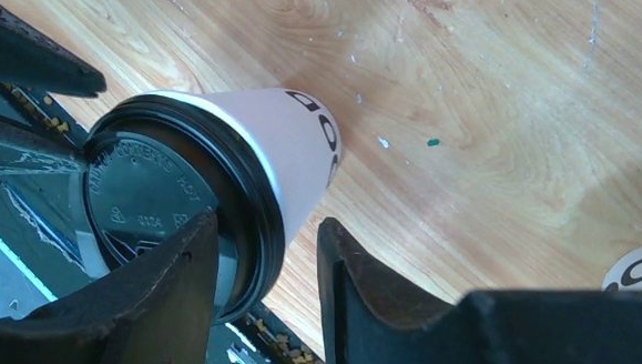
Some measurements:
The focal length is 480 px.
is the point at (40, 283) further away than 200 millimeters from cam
yes

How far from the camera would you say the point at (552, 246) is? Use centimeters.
24.2 centimeters

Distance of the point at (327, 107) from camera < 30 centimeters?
yes

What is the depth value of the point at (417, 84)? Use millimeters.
238 millimeters

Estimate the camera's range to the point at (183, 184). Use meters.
0.150 meters

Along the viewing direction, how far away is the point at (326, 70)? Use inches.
9.9 inches

